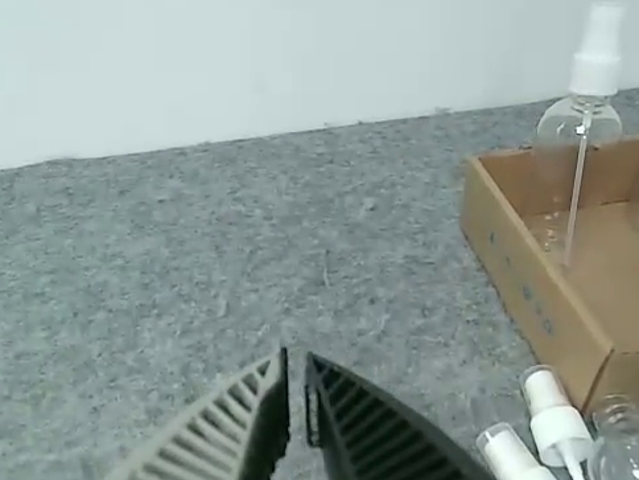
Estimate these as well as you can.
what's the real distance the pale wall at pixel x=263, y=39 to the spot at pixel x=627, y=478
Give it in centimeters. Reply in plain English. 36.2 cm or so.
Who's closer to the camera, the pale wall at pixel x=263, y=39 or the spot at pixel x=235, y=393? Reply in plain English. Closer: the spot at pixel x=235, y=393
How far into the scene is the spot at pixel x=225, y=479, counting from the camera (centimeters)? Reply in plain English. Close to 8.8 cm.
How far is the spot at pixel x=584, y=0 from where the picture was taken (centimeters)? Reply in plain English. It's roughly 47.4 cm from the lens.
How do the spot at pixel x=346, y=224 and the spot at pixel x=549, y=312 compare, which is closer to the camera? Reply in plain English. Looks like the spot at pixel x=549, y=312.
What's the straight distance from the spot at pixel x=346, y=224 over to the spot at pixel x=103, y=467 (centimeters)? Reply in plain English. Roughly 20.3 cm.
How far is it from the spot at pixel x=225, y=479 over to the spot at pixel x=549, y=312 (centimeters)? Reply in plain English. The distance is about 22.4 cm.
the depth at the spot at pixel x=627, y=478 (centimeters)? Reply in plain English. Approximately 23.6 cm.
